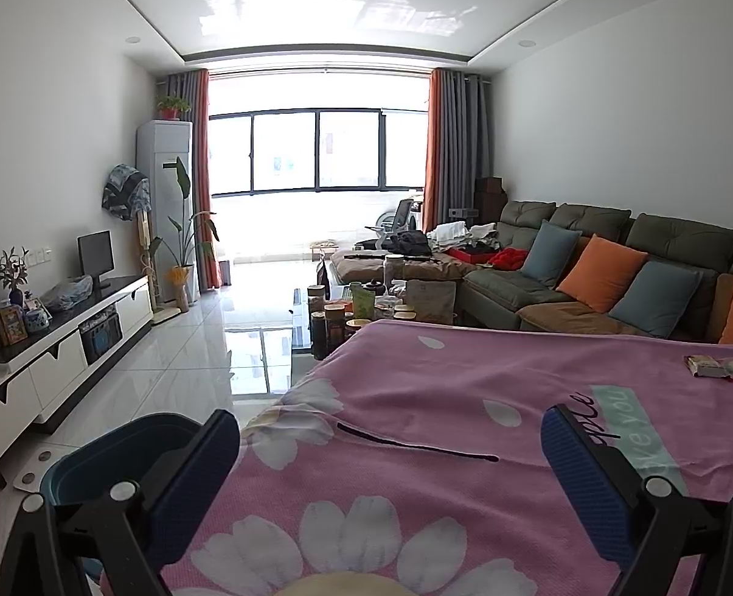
> The spot at pixel (446,411) is how far from the camera? In m, please.
Depth: 0.29 metres.
> Are the camera and the spot at pixel (533,232) separated by more than 5 metres? Return a boolean.
False
> Along the viewing direction, how far away is the spot at pixel (213,315)? In m, please.
Roughly 2.83 metres from the viewpoint.
> Depth order question: does the spot at pixel (631,553) come after the spot at pixel (556,193) going away from the camera? Return a boolean.
False
> Distance of the spot at pixel (631,553) relative to the spot at pixel (446,411)? In m, please.
I'd say 0.24 metres.
> Estimate how far from the lens the spot at pixel (325,217) is. In m, please.
Estimated at 4.82 metres.
> The spot at pixel (126,295): less than 3 metres from camera? Return a boolean.
True
